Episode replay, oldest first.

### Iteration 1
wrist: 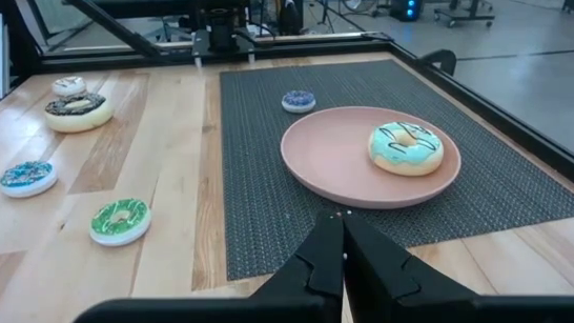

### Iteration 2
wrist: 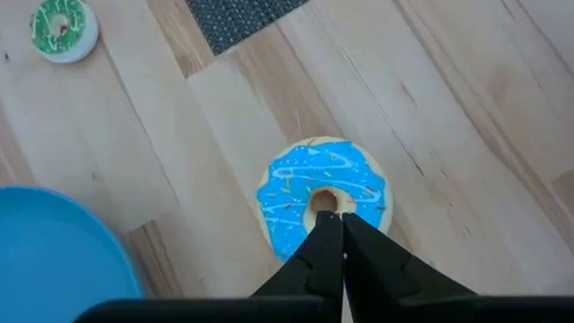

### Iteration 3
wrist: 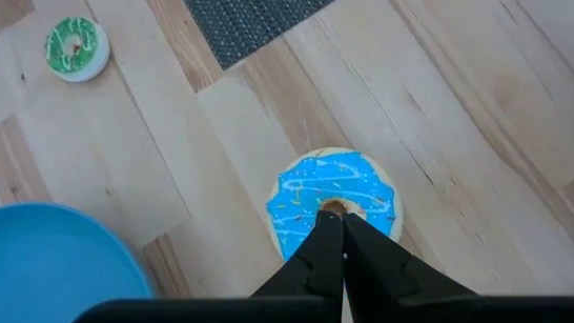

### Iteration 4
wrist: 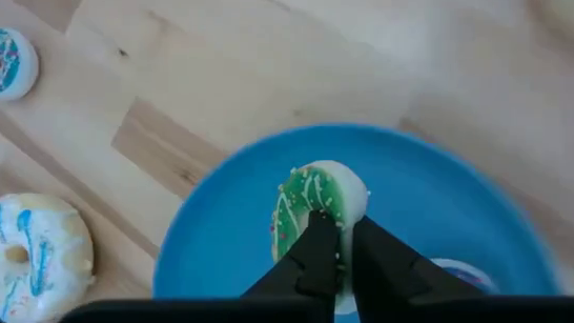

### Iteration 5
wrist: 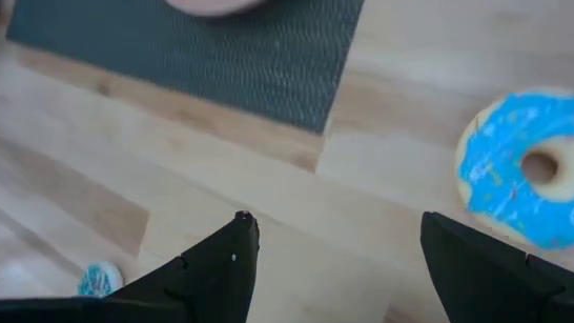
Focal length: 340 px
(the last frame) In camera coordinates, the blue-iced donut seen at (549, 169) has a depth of 17.6 cm.
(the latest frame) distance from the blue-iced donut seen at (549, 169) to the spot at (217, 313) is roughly 19.1 cm
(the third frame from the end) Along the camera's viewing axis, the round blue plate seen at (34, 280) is 25.6 cm out.
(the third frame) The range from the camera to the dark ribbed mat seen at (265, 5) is 26.2 cm.
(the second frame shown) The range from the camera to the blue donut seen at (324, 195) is 20.8 cm.
